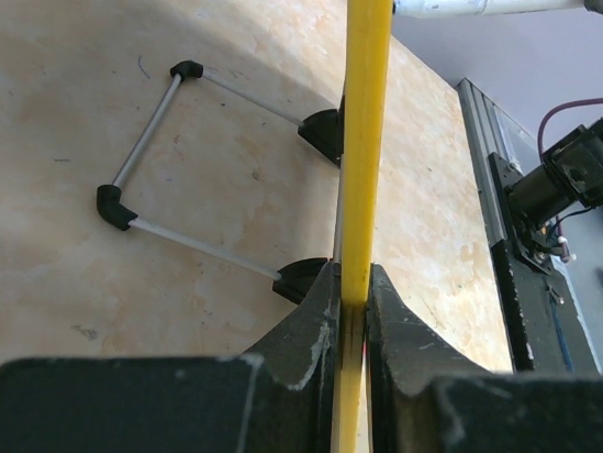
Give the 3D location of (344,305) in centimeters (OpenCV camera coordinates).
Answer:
(1.1, 1.9, 11.4)

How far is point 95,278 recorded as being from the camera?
8.74 inches

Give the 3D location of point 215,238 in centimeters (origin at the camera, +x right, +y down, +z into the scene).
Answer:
(-4.7, 0.6, 27.6)

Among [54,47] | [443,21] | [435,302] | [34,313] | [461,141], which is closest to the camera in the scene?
[34,313]

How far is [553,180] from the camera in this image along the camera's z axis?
52.0 centimetres

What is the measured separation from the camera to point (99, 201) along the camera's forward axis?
0.242 meters

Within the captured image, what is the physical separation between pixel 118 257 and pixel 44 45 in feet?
0.451

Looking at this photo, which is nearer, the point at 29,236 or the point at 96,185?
the point at 29,236

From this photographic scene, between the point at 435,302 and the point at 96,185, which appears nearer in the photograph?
the point at 96,185

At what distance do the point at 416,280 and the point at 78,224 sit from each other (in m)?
0.245

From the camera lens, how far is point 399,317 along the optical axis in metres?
0.107

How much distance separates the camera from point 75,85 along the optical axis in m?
0.276

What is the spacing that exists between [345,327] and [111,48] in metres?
0.271

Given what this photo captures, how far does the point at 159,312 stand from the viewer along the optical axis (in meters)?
0.231

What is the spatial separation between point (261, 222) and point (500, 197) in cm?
36.4

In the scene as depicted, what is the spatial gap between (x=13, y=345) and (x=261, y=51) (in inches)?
12.50

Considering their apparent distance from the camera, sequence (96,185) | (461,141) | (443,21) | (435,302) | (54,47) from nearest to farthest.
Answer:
(96,185)
(54,47)
(435,302)
(461,141)
(443,21)

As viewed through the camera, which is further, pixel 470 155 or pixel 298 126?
pixel 470 155

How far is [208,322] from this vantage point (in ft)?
0.798

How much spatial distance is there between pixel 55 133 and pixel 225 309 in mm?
124

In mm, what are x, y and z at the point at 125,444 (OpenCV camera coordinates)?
(-12, 15, 34)

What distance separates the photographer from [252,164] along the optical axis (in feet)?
1.084

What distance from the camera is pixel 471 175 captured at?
567 millimetres
